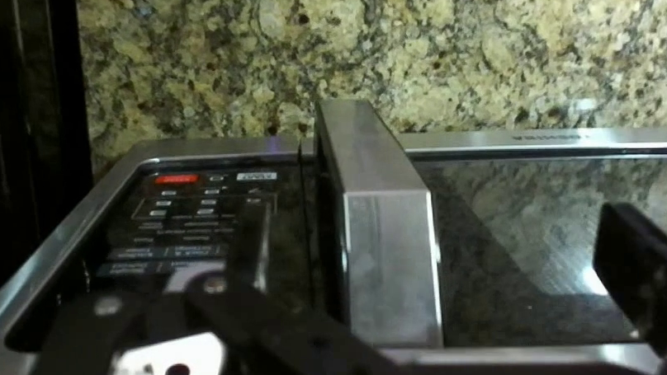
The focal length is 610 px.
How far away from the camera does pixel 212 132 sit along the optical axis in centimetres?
39.9

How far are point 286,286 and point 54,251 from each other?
3.36 inches

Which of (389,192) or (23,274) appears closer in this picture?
(389,192)

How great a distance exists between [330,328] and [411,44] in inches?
12.71

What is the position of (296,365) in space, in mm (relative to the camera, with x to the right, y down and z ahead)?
(-5, 25, 87)

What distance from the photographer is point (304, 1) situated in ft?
1.240

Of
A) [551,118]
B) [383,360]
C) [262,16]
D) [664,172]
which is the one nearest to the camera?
[383,360]

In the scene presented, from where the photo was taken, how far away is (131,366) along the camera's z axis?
4.04 inches

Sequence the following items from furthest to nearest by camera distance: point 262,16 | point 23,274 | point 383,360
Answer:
point 262,16 > point 23,274 > point 383,360

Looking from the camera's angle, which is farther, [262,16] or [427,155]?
[262,16]

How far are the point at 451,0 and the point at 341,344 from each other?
336 mm

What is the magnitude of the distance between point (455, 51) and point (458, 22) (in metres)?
0.018

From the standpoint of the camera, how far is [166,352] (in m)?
0.111

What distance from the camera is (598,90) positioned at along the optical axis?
1.355 ft

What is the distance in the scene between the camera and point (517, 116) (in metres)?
0.414

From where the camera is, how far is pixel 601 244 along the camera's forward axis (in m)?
0.161

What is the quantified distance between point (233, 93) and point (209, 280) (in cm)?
29.2

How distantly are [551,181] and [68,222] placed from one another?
0.241 m

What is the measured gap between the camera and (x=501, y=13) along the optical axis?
0.391 metres

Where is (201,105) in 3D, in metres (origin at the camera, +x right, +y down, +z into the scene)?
(-0.086, -0.054, 0.393)

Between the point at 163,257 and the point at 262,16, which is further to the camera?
the point at 262,16

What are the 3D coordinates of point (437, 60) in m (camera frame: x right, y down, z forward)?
(0.068, -0.084, 0.397)

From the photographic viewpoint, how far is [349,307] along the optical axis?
0.162 metres
